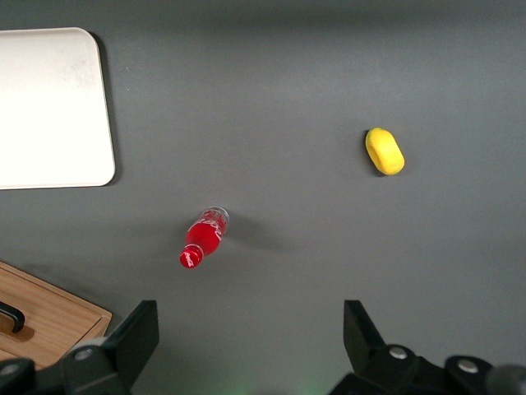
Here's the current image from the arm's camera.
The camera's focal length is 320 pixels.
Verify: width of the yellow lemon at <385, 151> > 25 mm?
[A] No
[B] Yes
B
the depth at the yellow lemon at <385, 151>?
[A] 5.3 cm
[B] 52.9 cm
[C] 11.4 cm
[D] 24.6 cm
B
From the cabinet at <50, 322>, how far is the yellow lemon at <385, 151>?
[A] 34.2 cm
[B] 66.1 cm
B
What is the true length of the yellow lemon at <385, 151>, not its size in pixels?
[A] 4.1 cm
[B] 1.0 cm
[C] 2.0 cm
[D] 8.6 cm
D
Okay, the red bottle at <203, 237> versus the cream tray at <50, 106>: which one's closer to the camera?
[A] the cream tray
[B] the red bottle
B
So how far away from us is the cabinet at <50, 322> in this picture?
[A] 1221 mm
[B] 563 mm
B
